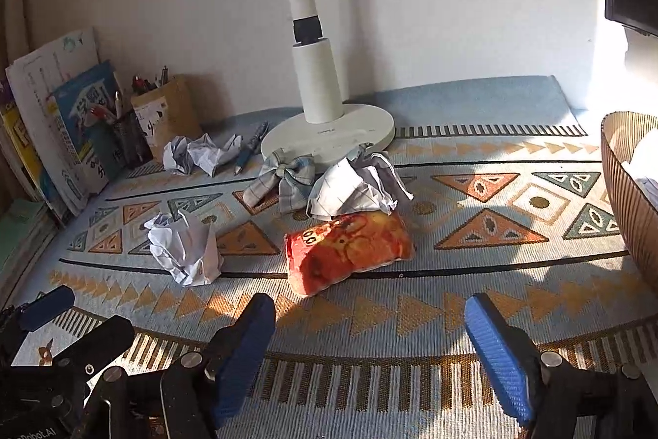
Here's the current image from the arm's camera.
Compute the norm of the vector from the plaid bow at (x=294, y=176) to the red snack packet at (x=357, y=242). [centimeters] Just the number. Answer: 10.8
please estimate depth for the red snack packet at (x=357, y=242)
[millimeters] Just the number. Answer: 190
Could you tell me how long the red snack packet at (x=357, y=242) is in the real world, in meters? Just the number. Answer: 0.080
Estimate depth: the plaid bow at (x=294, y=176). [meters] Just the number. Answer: 0.264
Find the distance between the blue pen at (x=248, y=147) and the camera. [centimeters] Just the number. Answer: 35.3
